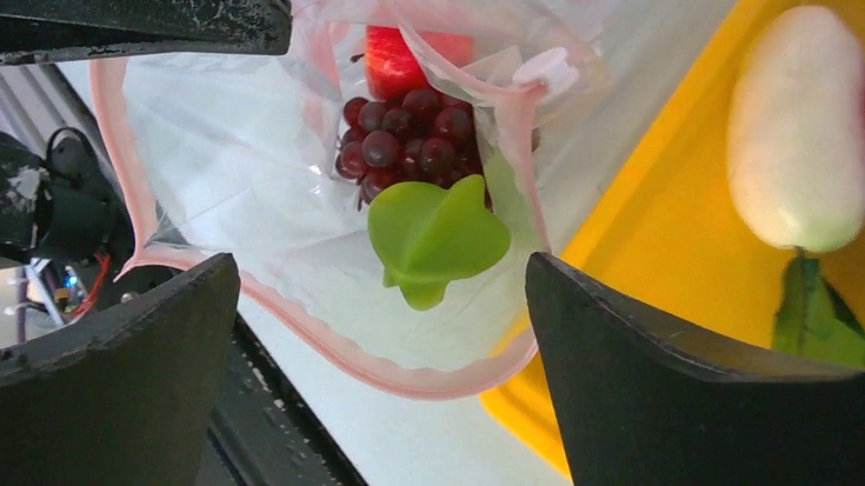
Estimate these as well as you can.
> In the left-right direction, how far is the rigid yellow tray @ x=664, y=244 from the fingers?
Right 16.8 centimeters
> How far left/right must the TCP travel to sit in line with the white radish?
Right 20.4 centimeters
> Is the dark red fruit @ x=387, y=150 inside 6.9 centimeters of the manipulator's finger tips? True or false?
False
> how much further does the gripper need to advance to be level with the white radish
9.7 centimeters
